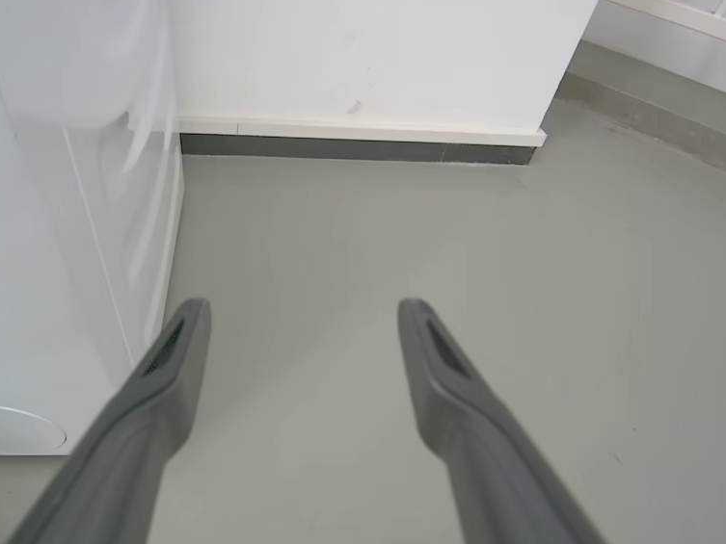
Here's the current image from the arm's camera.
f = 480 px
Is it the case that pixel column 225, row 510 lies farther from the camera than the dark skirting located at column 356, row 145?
No
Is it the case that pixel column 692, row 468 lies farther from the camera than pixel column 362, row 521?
Yes
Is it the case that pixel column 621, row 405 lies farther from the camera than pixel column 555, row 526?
Yes
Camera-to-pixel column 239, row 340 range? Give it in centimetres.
60.4cm
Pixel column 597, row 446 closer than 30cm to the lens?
No
